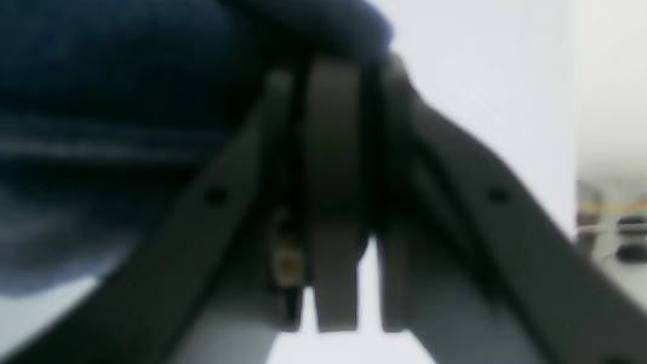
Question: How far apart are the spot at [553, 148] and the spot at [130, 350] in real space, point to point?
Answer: 54.6 cm.

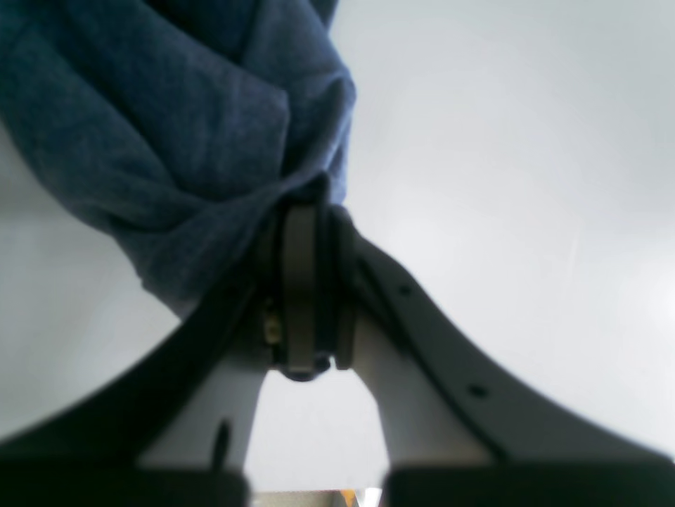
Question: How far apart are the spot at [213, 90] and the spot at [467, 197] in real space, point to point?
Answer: 13.1 cm.

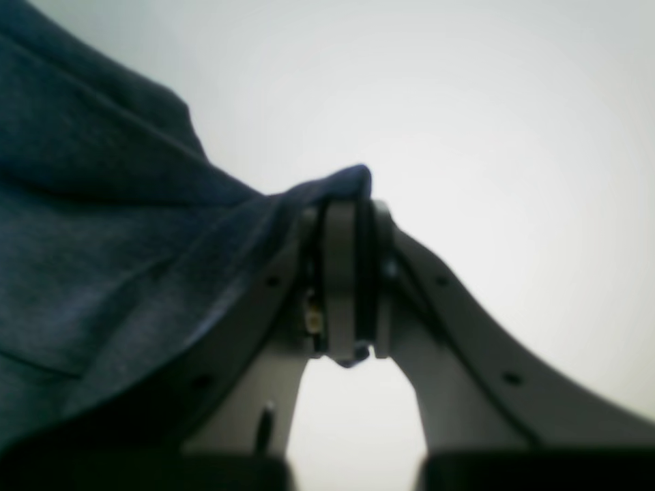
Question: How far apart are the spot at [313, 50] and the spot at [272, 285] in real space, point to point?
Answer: 47.2 cm.

